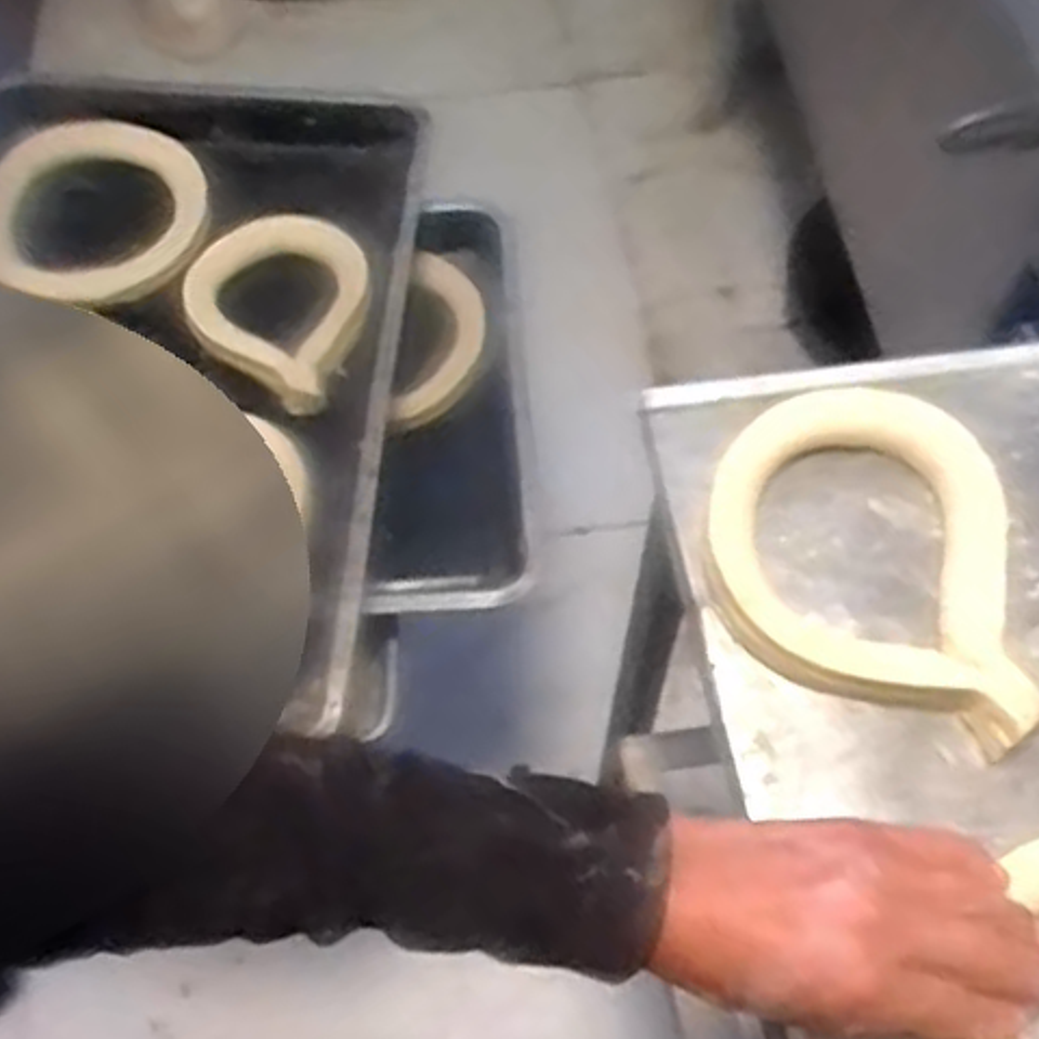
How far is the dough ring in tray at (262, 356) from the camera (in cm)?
99.0
